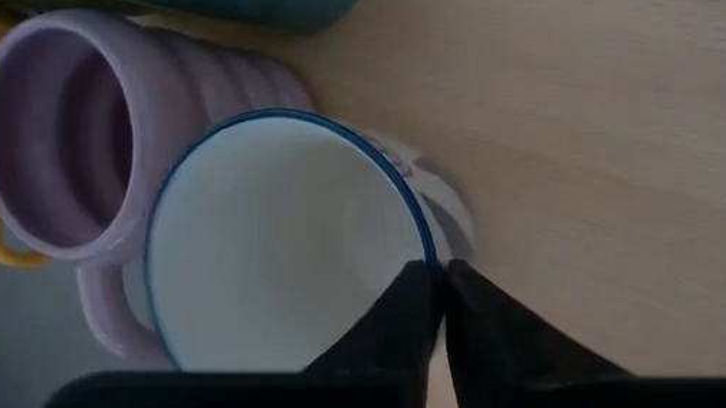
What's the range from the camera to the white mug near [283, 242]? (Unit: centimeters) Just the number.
15.4
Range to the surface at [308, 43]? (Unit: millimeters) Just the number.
224
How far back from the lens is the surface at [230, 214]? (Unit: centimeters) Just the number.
14.1
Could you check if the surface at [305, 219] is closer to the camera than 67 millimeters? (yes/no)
no
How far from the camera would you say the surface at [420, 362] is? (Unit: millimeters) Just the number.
62
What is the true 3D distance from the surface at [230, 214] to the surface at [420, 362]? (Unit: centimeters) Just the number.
9.3
